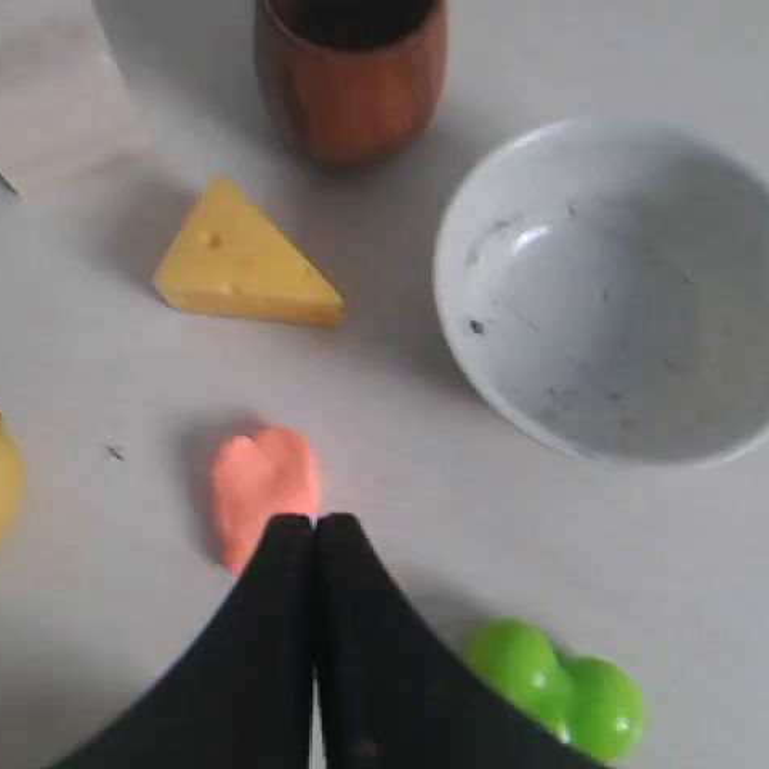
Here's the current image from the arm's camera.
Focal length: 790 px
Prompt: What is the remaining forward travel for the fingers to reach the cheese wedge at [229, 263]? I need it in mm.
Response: Looks like 197 mm.

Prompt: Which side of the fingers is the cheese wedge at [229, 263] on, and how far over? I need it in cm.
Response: That's 2.9 cm to the left.

